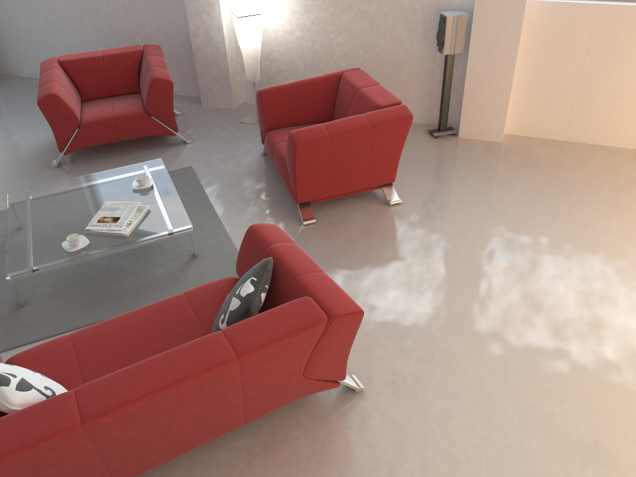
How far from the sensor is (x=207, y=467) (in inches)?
102

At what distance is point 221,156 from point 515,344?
3.13m

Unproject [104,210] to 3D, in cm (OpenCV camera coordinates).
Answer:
(-149, -20, 383)

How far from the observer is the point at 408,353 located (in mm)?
3102

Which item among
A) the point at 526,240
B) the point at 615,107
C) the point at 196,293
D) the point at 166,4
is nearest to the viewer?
the point at 196,293

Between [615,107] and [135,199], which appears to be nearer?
[135,199]

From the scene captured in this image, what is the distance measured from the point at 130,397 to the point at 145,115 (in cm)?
359

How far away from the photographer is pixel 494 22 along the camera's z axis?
14.9 feet

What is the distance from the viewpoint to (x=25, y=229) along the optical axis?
373 cm

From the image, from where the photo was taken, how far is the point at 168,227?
3.69m

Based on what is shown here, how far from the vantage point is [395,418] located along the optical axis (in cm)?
276

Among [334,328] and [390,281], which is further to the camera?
[390,281]

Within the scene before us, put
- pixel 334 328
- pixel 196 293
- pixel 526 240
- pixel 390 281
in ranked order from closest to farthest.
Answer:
1. pixel 334 328
2. pixel 196 293
3. pixel 390 281
4. pixel 526 240

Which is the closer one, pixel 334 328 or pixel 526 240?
pixel 334 328

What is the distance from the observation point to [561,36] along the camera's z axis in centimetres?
461

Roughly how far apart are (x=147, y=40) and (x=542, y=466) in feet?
18.5

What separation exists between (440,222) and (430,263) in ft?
1.68

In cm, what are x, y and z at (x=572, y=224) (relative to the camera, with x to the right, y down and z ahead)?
(186, -10, 403)

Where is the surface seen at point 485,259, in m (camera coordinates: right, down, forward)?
(1.14, 0.15, 3.74)

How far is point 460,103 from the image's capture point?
524 centimetres

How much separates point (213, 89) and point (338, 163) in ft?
8.14

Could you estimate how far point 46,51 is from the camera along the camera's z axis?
673cm

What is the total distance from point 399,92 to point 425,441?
12.0 ft
